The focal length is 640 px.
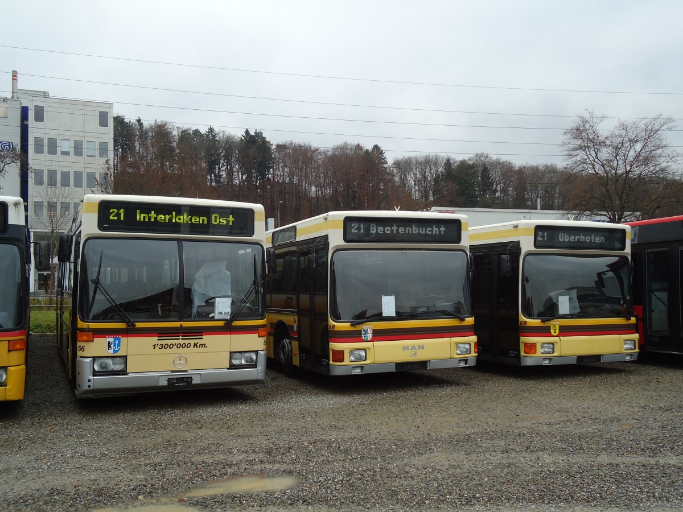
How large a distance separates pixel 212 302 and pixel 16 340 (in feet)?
8.15

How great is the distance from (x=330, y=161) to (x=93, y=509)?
41.7 metres

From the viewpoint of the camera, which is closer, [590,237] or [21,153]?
[590,237]

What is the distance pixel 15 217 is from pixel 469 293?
22.5 feet

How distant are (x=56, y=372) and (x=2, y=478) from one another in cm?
718

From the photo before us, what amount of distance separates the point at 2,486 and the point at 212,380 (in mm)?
3614

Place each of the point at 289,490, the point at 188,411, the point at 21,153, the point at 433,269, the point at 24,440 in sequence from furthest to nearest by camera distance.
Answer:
the point at 21,153 > the point at 433,269 > the point at 188,411 > the point at 24,440 > the point at 289,490

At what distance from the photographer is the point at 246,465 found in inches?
241

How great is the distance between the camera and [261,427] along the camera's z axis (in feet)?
25.5

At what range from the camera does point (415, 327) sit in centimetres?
1019

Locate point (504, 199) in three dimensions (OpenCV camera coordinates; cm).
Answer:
(1443, -501, 5691)

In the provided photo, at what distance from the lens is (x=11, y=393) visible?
7824 millimetres

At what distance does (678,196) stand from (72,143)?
54.2 m

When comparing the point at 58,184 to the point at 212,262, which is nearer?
the point at 212,262

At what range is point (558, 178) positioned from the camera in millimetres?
42344

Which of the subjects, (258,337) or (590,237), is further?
(590,237)

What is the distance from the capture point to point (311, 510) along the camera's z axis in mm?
4922

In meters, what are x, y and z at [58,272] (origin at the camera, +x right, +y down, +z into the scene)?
(-5.88, 0.34, 13.38)

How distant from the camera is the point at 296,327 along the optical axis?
11562mm

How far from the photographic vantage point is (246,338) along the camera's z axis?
362 inches

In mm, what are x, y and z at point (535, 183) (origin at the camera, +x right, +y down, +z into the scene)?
(15758, -5901, 52281)

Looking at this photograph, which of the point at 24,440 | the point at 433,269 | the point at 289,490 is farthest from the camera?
the point at 433,269

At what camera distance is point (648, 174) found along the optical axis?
3544 cm
